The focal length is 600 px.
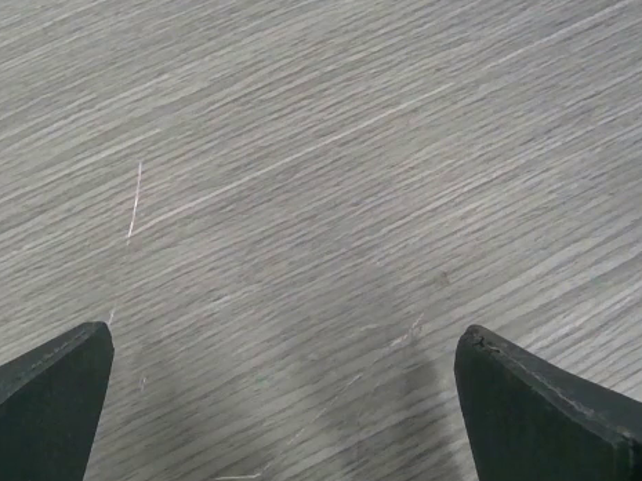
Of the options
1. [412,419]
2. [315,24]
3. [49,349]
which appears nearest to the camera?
[49,349]

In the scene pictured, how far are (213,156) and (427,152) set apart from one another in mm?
73

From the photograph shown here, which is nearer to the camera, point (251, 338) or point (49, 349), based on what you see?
point (49, 349)

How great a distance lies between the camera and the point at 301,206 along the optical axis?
197mm

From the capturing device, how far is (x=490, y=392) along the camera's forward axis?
0.410ft

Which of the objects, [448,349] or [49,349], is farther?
[448,349]

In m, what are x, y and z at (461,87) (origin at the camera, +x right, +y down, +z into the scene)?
(0.049, -0.054, 0.215)

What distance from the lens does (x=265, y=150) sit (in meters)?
0.20

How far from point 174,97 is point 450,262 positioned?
113 mm

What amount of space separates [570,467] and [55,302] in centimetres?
15.4

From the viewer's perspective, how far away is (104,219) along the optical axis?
0.20 meters

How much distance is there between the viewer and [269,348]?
178mm

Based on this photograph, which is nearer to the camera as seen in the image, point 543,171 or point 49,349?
point 49,349

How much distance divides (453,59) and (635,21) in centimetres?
7.0

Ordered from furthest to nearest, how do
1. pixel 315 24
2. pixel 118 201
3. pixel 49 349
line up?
pixel 315 24
pixel 118 201
pixel 49 349

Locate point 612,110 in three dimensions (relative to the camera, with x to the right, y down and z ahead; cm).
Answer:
(10.0, -4.4, 21.2)

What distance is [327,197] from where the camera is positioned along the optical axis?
7.80 inches

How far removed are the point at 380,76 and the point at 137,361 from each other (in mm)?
129

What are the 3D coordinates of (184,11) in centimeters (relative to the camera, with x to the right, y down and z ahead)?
(-5.3, -8.8, 23.0)

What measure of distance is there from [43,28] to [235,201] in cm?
10.9

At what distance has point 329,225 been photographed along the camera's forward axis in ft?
0.64

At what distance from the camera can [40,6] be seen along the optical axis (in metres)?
0.23

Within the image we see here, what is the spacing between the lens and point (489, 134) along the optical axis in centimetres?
20.8
